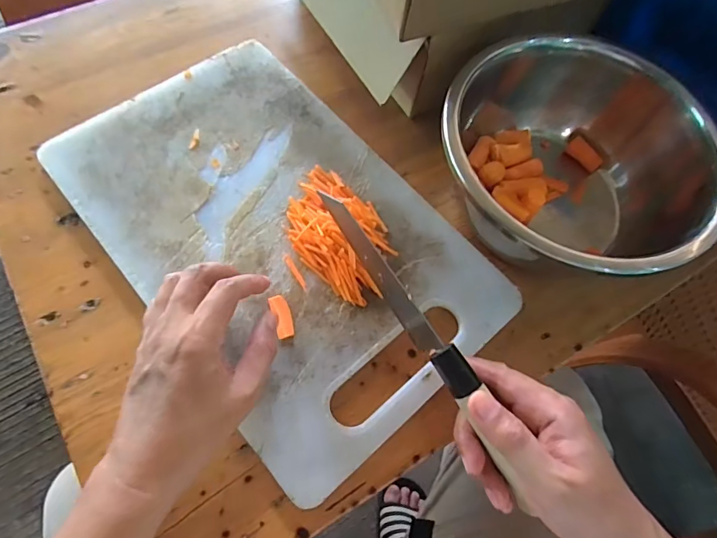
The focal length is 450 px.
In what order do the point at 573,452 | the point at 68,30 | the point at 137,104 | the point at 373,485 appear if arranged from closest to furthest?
the point at 573,452 < the point at 373,485 < the point at 137,104 < the point at 68,30

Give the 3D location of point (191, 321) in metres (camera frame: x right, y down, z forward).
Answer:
(-0.105, 0.033, 0.284)

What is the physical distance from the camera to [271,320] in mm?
334

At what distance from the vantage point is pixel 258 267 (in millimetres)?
386

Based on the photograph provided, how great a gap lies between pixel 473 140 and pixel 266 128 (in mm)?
211

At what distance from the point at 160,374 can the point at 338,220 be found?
0.189 metres

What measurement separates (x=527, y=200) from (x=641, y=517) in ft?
0.833

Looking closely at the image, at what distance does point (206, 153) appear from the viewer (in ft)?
1.414

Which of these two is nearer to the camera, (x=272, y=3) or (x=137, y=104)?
(x=137, y=104)

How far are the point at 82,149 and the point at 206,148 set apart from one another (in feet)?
0.368

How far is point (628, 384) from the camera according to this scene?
94.2 cm

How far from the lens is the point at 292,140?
446mm

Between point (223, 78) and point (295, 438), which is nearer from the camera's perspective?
point (295, 438)

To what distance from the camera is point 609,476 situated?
0.263 meters

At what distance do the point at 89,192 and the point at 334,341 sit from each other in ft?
0.842

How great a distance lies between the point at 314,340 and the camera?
1.198 feet

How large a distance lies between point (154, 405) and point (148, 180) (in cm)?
22.8

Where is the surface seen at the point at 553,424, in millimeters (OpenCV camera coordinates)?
(118, 94, 273)

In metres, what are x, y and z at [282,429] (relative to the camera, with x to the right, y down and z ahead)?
(-0.056, 0.119, 0.334)

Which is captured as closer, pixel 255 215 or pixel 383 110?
pixel 255 215

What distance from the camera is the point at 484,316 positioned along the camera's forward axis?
38.5cm

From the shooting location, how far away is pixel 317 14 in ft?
1.618

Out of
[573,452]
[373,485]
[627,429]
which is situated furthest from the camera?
[627,429]
